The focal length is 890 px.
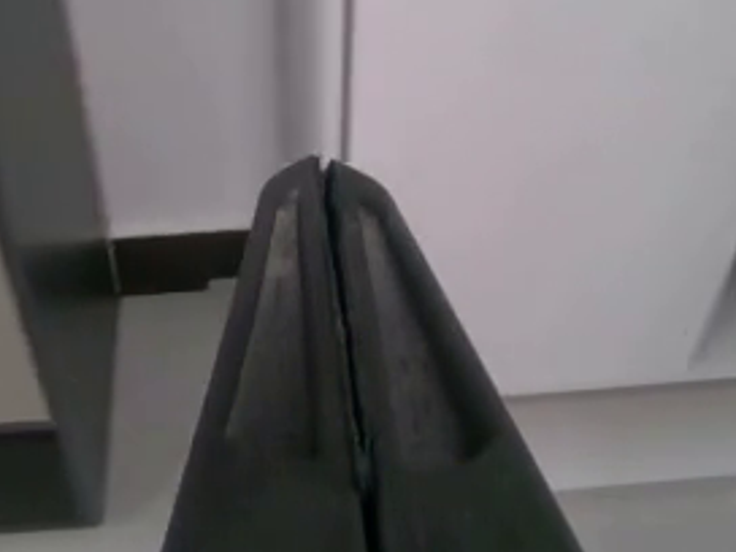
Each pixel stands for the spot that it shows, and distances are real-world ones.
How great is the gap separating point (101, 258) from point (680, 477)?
1.718 feet

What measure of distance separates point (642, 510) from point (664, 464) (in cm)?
4.1

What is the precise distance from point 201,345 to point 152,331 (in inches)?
2.09

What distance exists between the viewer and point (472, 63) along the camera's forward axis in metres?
0.463

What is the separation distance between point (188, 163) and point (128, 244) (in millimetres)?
109

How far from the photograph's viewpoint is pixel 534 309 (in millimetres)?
601

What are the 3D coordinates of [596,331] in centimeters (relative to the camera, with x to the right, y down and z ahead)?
(15.2, 3.7, 62.6)

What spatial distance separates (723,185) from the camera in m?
0.551

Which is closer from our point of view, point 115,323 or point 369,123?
point 369,123

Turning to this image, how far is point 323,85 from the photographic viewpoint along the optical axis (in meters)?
0.465

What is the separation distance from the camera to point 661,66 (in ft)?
1.589

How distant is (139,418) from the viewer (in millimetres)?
773

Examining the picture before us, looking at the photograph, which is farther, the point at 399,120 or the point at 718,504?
the point at 718,504

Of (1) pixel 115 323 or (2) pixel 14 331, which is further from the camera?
(1) pixel 115 323

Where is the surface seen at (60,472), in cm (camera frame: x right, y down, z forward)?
(-23.4, 15.0, 65.5)

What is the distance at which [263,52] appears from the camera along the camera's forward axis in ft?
2.428

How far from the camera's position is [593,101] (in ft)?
1.615

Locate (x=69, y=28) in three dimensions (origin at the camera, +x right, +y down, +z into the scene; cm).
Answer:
(-24.8, -20.5, 69.6)

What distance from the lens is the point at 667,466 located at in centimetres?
75.4

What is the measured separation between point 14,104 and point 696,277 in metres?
0.445

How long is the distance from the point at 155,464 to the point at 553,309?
359 mm
